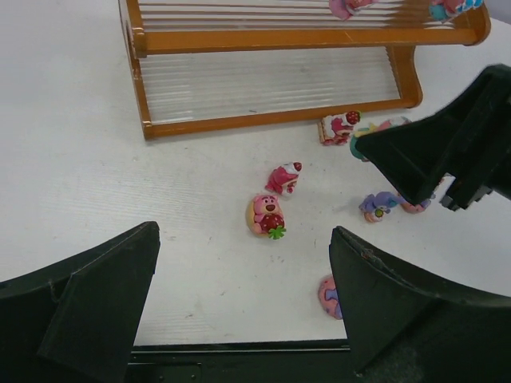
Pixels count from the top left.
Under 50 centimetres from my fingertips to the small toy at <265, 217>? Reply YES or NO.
YES.
